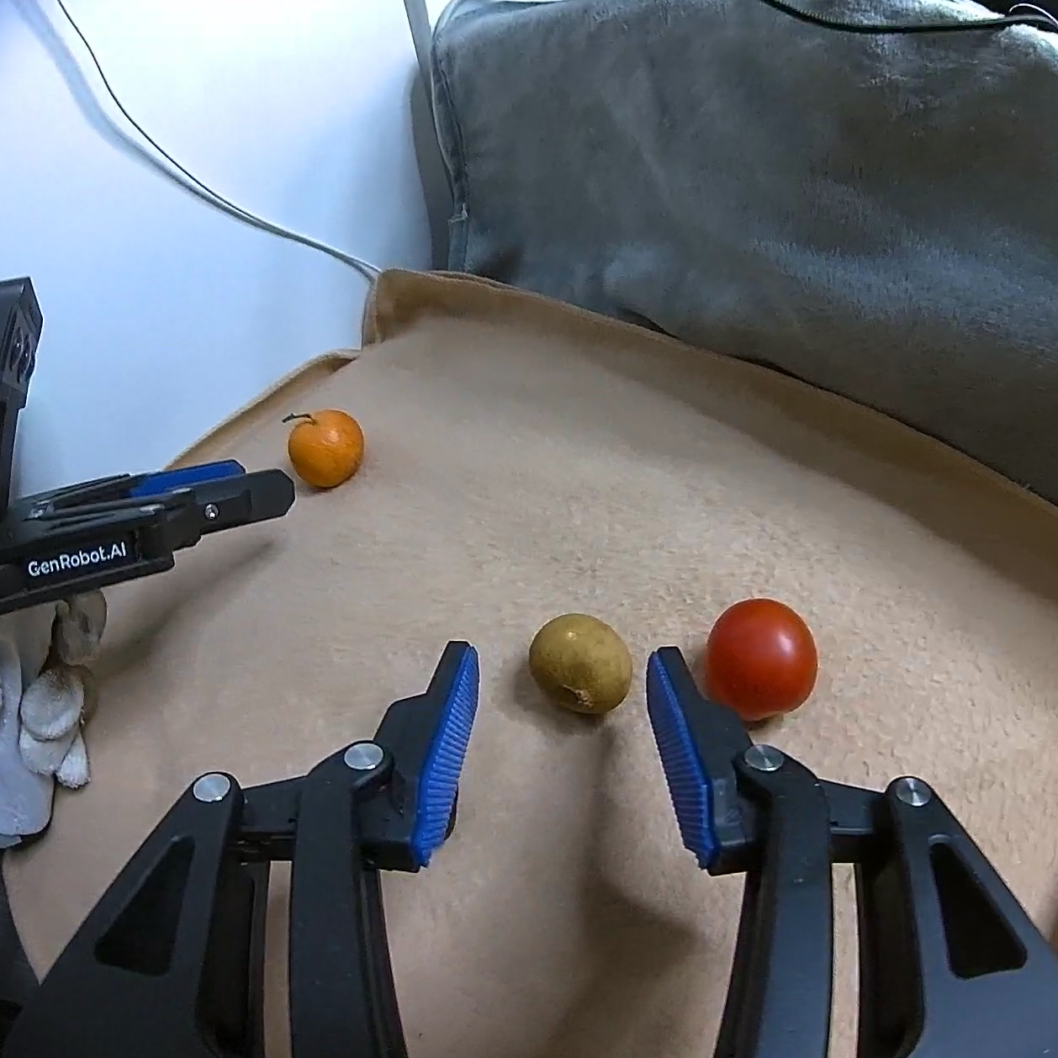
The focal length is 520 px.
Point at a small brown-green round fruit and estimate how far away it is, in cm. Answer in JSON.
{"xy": [578, 655], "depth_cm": 13.2}
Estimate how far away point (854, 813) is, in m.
0.064
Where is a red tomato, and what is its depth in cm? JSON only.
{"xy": [760, 648], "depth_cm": 12.1}
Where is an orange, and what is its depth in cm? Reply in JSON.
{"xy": [325, 446], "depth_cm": 21.3}
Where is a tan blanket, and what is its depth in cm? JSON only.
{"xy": [554, 457], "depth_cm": 21.0}
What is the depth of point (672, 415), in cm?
21.3
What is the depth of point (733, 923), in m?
0.095
